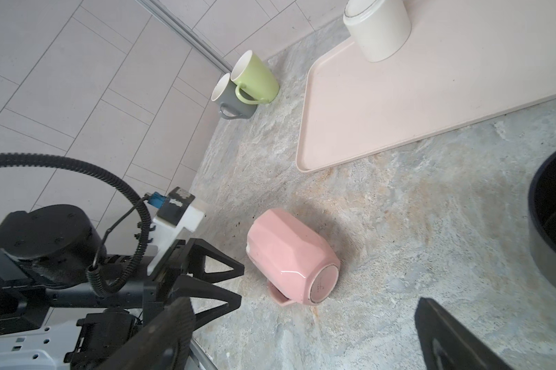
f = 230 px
How far should the hand move laterally to line up with the pink mug? Answer in a sentence.
Answer: The lateral offset of the pink mug from the gripper fingertips is 1.5 centimeters to the left.
What's the distance from my viewpoint to the beige tray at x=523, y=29? Answer in a sentence.
Answer: The beige tray is at a depth of 26.3 centimeters.
In which direction and by how much should the end effector translate sideways to align with the beige tray? Answer in a sentence.
Answer: The left-right offset of the beige tray with respect to the end effector is 24.5 centimeters to the right.
